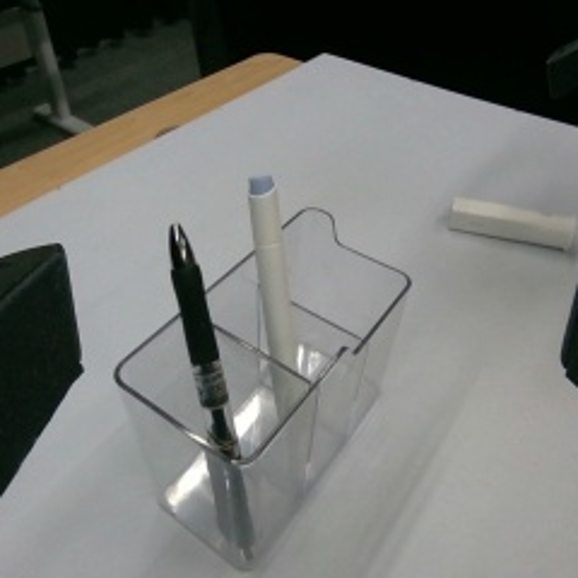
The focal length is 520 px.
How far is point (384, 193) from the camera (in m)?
0.444
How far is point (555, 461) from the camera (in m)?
0.272
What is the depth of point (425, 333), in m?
0.333
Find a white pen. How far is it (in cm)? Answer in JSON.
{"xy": [270, 290], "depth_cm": 23.1}
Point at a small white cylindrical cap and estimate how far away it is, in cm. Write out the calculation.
Location: (514, 222)
Endpoints: (448, 212), (576, 235)
Span in the image = √((576 - 448)² + (235 - 212)²) = 130 px
Physical span ≈ 9.2 cm
Depth = focal length · physical span / span in the image = 520 · 9.2 / 130 = 36.8 cm
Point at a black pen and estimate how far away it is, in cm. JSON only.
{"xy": [203, 350], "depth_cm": 20.1}
